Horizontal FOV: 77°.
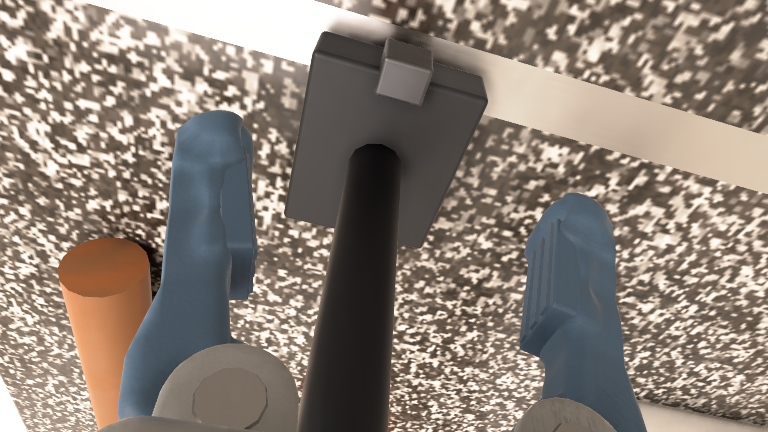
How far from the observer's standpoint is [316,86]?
0.238 m

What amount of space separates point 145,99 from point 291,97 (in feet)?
0.286

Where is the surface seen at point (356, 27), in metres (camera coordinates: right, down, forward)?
(-0.014, -0.097, 0.248)

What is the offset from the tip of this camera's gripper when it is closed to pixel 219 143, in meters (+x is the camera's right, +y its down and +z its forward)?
(-0.038, -0.008, -0.023)

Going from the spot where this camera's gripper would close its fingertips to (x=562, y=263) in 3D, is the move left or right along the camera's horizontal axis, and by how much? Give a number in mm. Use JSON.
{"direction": "right", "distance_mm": 34}

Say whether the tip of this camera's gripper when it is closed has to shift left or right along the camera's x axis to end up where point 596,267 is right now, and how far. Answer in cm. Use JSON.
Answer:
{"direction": "right", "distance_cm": 4.3}

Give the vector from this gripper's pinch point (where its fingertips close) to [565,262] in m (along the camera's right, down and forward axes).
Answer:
(0.035, 0.017, -0.019)

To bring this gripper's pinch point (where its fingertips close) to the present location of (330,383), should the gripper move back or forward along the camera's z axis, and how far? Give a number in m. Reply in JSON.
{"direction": "forward", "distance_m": 0.028}

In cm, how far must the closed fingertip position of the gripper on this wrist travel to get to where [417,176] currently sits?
14.8

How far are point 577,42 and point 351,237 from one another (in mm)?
156

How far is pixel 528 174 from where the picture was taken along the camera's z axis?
30.1 cm

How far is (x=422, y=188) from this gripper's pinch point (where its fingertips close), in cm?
15.3

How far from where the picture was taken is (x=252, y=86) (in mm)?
272

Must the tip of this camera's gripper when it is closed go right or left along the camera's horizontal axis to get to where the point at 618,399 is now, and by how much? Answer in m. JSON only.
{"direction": "right", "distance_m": 0.035}

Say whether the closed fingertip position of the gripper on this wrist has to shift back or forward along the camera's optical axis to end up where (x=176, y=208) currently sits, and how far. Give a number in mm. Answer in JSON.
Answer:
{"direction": "back", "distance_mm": 34}

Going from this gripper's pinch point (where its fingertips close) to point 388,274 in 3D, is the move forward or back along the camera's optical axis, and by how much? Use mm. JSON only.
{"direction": "forward", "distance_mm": 70}

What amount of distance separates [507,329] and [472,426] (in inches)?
6.76

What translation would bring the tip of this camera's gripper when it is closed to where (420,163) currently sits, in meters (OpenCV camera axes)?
(0.016, -0.022, 0.141)

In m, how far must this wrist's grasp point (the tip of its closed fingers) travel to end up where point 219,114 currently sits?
0.046

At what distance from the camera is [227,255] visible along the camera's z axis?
0.274 feet
